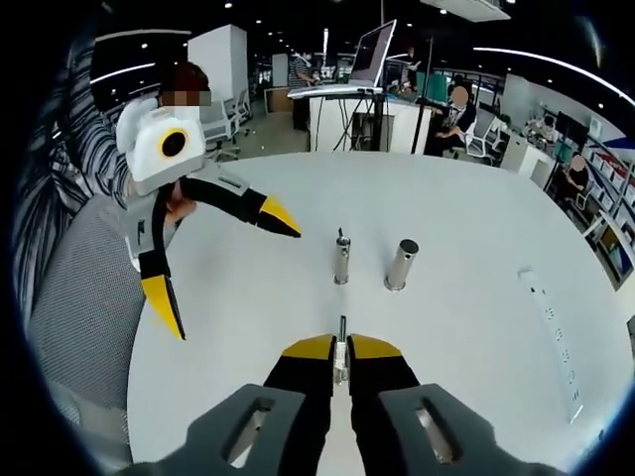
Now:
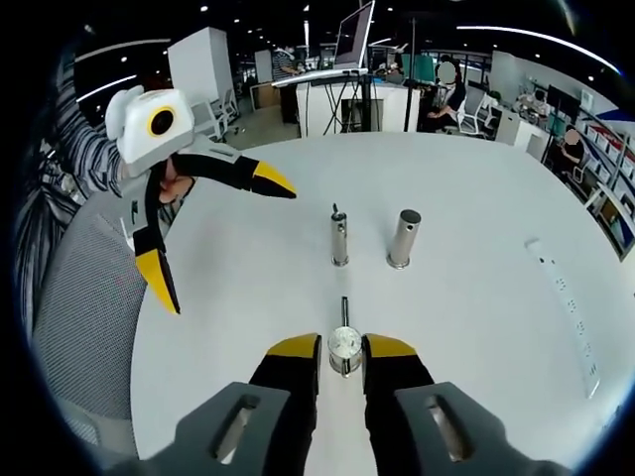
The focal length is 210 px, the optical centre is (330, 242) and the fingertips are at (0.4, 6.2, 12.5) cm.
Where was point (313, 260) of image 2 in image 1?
[314, 276]
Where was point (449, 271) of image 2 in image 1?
[443, 296]
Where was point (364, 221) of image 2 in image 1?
[365, 243]
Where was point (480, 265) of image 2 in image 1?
[473, 292]
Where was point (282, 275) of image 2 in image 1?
[285, 289]
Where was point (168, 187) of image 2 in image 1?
[174, 209]
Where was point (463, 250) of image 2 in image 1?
[458, 277]
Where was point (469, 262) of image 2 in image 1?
[463, 289]
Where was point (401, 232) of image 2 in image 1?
[400, 260]
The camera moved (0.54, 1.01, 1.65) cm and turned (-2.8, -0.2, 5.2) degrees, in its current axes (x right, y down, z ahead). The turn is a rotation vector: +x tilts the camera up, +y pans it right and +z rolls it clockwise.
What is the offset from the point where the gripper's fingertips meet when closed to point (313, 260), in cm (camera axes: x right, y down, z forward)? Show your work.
Same point in image 1: (314, 276)
Lens distortion: small
Corrected for the turn = (314, 276) rotated by (2.8, 0.2, -5.2) degrees = (318, 267)
Parallax in y = 267 - 260 = 7 px, too small to triangulate
Depth by eye ~ 22.7 cm
Right of the camera = (x - centre x) * depth / focal length = (313 - 330) * 22.7 / 210 = -1.8 cm
Down from the camera = (y - centre y) * depth / focal length = (260 - 242) * 22.7 / 210 = 1.9 cm
Offset = (right, down, depth) - fingertips = (-1.8, 1.9, 22.7) - (0.4, 6.2, 12.5) = (-2.2, -4.3, 10.2) cm
Between the fingers? no
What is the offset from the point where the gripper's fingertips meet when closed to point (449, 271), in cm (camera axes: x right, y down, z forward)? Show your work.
Same point in image 1: (443, 296)
Lens distortion: too large to triangulate
Depth by eye ~ 20.6 cm
Right of the camera ~ 13.3 cm
Down from the camera ~ 3.2 cm
Offset = (right, down, depth) - fingertips = (13.3, 3.2, 20.6) - (0.4, 6.2, 12.5) = (12.9, -3.0, 8.1) cm
Between the fingers? no
